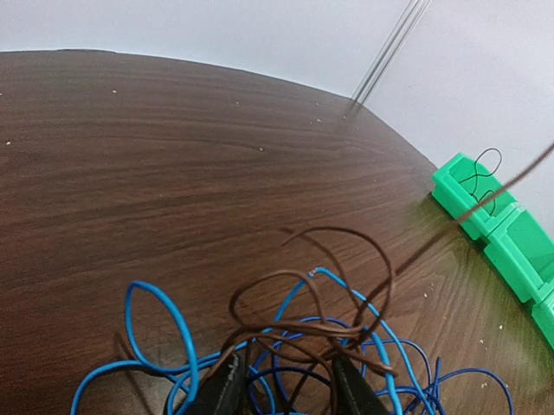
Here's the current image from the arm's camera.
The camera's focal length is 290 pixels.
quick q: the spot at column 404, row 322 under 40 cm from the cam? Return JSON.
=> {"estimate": true}
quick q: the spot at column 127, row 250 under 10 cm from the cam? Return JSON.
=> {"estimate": false}
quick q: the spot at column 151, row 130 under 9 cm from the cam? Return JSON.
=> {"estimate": false}
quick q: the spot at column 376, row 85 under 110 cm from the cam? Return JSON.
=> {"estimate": true}
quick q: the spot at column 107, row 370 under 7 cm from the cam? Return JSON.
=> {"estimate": false}
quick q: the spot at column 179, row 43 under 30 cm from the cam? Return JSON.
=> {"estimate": false}
